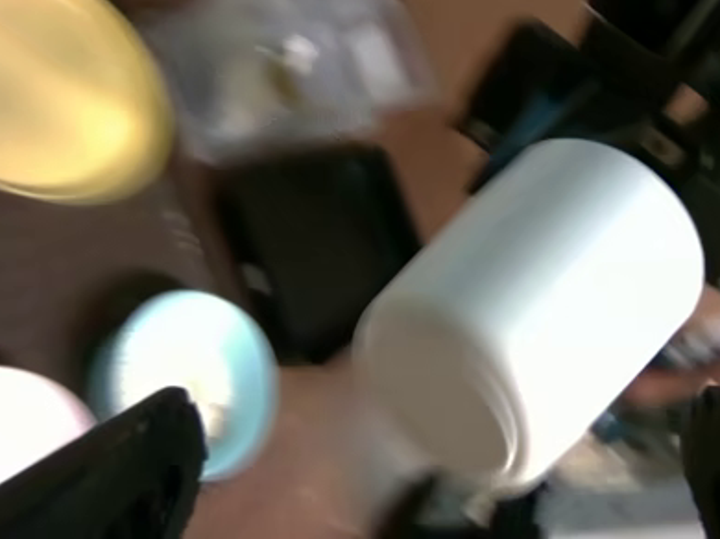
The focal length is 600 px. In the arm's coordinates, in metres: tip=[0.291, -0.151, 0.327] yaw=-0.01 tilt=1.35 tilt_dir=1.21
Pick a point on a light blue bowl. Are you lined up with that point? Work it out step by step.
Light blue bowl: at (185, 316)
Where the gripper would land if lowered straight down: left of the image
Gap right in the image ≈ 0.145 m
Gap up in the image ≈ 0.182 m
Image right, in the arm's axes = (cos(yaw), sin(yaw)) = (cos(-0.01), sin(-0.01)) = (1.000, -0.010)
Image up, in the arm's axes = (-sin(yaw), cos(yaw)) = (0.010, 1.000)
Move = gap right × image right + gap up × image up = 0.145 × (1.000, -0.010) + 0.182 × (0.010, 1.000) = (0.147, 0.181) m
Target = tip + move = (0.291, -0.151) + (0.147, 0.181) = (0.438, 0.030) m
Distance to move = √(0.147² + 0.181²) = 0.233 m
Lined up (within 0.02 m)? 0.233 ≥ 0.02, so no
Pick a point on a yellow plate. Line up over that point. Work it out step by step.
Yellow plate: at (0, 65)
Where the gripper would land if lowered straight down: left of the image
Gap right in the image ≈ -0.032 m, after correcting for the viewing angle (in raw pixels, the point is right of the landing spot)
Gap up in the image ≈ 0.287 m
Image right, in the arm's axes = (cos(yaw), sin(yaw)) = (cos(-0.01), sin(-0.01)) = (1.000, -0.010)
Image up, in the arm's axes = (-sin(yaw), cos(yaw)) = (0.010, 1.000)
Move = gap right × image right + gap up × image up = -0.032 × (1.000, -0.010) + 0.287 × (0.010, 1.000) = (-0.029, 0.287) m
Target = tip + move = (0.291, -0.151) + (-0.029, 0.287) = (0.262, 0.136) m
Distance to move = √((-0.029)² + 0.287²) = 0.288 m
Already lined up (within 0.02 m)? 0.288 ≥ 0.02, so no
